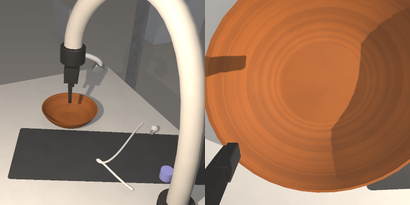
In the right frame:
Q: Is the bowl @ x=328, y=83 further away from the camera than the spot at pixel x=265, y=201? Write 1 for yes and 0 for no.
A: 0
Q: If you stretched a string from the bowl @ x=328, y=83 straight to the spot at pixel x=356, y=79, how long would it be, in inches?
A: Looks like 0.9 in.
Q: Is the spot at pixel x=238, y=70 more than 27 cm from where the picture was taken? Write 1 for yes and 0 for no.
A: 0
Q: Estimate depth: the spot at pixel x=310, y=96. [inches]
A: The spot at pixel x=310, y=96 sits about 7.2 in away.
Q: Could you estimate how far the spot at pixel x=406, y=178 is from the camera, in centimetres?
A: It's roughly 23.8 cm from the lens.
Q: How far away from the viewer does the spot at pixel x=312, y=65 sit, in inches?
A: Estimated at 6.7 in.
